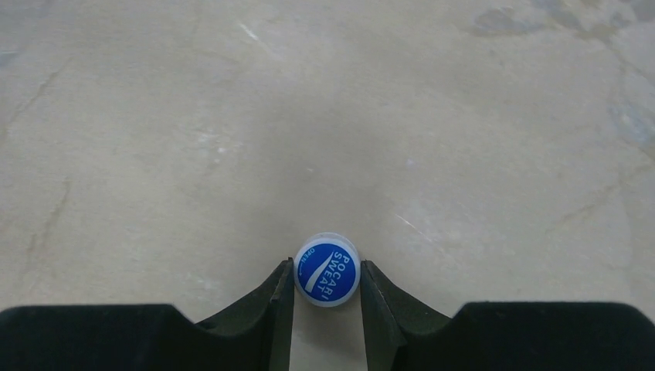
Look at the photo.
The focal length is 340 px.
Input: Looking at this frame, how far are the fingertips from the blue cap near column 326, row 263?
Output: The blue cap near column 326, row 263 is 1.2cm away.
